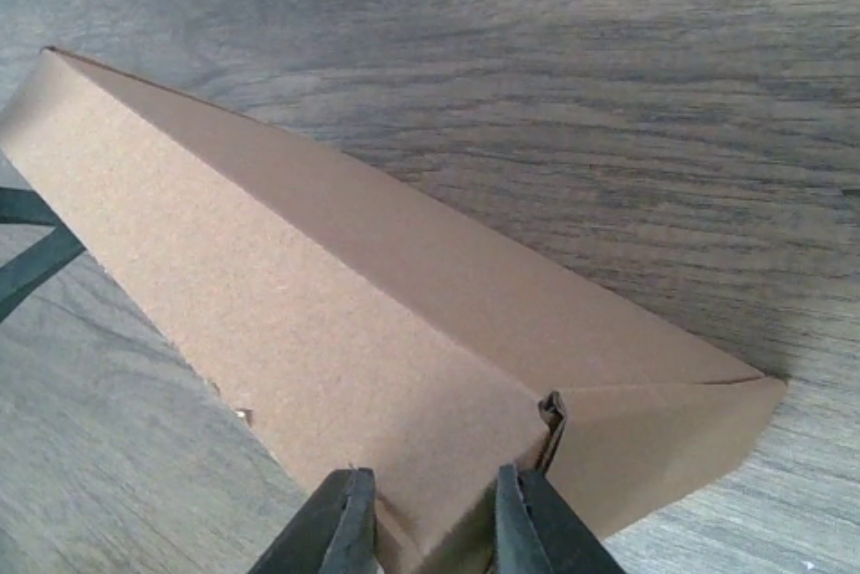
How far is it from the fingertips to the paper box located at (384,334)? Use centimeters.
approximately 2.8 cm
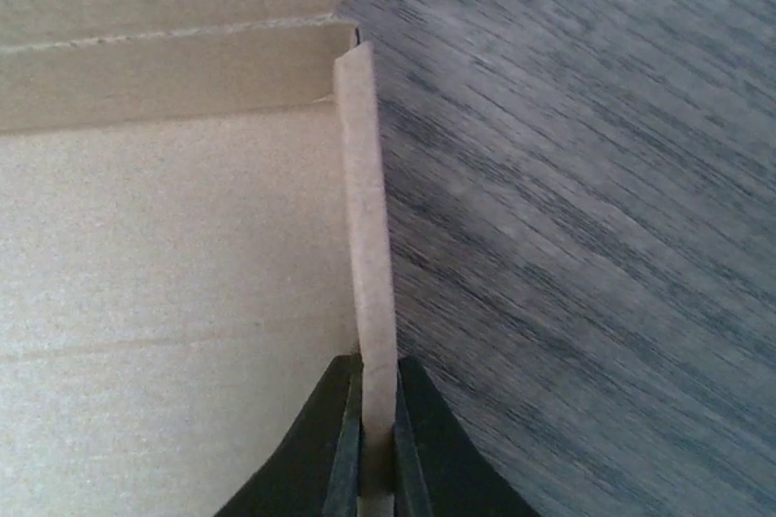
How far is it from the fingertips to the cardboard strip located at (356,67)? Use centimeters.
approximately 5.8 cm
